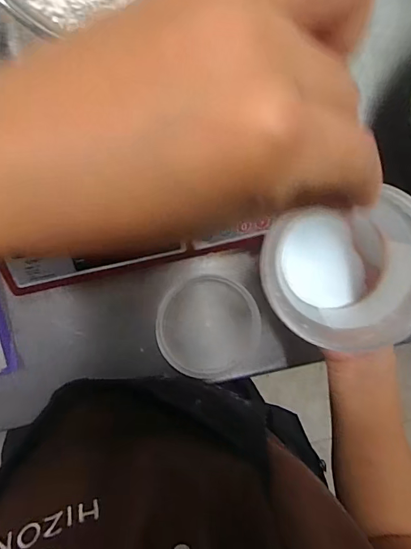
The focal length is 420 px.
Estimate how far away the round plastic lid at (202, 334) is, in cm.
44.2
